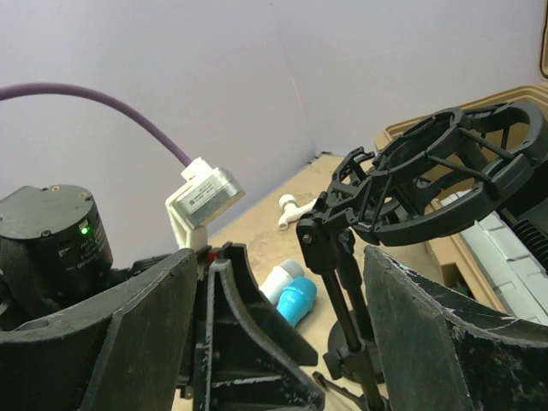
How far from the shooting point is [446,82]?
67.5 centimetres

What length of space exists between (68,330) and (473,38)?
70.8 cm

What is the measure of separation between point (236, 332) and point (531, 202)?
1.478ft

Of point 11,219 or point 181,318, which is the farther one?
point 11,219

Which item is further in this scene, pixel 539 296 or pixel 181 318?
pixel 539 296

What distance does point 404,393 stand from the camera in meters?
0.10

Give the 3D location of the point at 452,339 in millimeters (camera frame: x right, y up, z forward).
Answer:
(36, -27, 74)

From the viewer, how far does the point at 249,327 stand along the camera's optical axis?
0.23 m

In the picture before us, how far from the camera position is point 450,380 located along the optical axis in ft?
0.24

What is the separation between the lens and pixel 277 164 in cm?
100.2

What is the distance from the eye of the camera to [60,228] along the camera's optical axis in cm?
21.4

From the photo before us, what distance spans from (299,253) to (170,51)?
1.612 feet

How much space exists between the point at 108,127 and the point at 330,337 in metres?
0.57

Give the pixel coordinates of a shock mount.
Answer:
[443,172]

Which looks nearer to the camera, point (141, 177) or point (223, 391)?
point (223, 391)

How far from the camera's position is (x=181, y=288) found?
0.403ft

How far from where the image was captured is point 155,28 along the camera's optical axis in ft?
2.46

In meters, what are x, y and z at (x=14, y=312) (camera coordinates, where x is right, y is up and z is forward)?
(-0.180, -0.074, 0.257)
